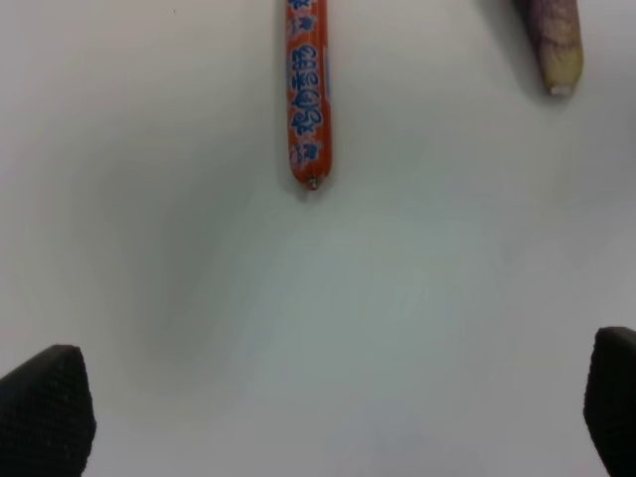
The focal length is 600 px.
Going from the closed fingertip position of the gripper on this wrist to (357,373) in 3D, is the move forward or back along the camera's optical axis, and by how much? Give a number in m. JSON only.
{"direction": "forward", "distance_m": 0.230}

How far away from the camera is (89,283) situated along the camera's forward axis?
39.2cm

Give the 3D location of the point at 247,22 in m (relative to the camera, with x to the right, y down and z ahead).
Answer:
(-0.052, -0.154, 0.431)

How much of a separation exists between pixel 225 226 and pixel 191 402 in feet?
0.36

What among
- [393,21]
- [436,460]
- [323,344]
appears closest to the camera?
[436,460]

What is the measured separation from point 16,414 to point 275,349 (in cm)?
27.1

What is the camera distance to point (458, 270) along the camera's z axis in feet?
1.17

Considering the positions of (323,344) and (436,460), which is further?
(323,344)

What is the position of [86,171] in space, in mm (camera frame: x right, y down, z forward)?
(-159, -47, 416)

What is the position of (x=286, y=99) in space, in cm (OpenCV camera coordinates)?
(-2.3, -9.4, 40.8)

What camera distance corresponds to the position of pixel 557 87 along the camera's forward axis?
367 mm

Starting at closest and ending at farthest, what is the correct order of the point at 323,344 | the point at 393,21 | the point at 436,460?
1. the point at 436,460
2. the point at 323,344
3. the point at 393,21

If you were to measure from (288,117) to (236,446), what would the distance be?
7.84 inches

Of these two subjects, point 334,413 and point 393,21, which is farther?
point 393,21

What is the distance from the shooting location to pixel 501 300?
34.9cm

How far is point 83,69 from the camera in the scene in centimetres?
44.0

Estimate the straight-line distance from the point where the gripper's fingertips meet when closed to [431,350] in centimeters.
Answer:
23.7

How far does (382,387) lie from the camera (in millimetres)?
345

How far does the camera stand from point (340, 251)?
0.37 metres

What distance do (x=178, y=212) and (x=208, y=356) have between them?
97mm

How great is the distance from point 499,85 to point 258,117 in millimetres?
157

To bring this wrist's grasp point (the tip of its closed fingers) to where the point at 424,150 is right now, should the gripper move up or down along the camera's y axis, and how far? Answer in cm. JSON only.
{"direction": "up", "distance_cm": 8.4}

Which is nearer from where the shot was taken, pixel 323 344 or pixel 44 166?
pixel 323 344

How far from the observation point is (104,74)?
43.7 centimetres

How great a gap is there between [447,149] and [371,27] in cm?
10.5

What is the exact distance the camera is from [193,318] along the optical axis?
37.4cm

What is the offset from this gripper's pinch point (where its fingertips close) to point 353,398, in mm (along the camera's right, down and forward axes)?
(15, 63, 226)
